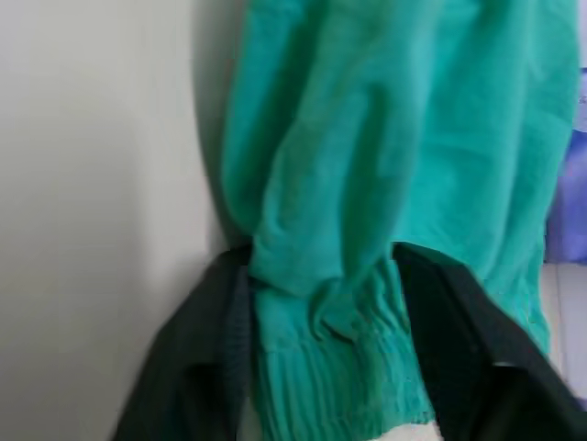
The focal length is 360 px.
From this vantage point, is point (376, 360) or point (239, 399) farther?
point (376, 360)

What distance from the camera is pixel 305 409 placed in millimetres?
91

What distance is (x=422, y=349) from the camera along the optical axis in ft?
0.260

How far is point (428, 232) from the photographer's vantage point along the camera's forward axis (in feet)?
0.385

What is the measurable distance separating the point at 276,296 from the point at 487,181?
81mm

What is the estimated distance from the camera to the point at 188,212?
8.1 cm

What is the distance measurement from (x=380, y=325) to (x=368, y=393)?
0.061 ft

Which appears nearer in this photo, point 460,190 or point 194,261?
point 194,261

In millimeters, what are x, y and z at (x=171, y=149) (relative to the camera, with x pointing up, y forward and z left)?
(16, 80, 26)

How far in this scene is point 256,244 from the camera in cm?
8.1

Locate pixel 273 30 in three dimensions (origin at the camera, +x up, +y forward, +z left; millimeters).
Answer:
(40, 77, 3)

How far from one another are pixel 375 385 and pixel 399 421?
1.6 cm

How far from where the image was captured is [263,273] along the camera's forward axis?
8.3 cm

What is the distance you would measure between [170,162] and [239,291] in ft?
0.107

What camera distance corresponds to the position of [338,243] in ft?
0.291

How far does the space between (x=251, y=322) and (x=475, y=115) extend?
92 mm

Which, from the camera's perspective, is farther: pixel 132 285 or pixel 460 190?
pixel 460 190

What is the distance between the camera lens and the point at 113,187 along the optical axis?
72mm

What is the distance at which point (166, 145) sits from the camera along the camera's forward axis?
0.259ft

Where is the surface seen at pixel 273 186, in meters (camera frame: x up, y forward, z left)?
(0.007, 0.079, 0.003)

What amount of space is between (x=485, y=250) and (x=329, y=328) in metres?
0.067
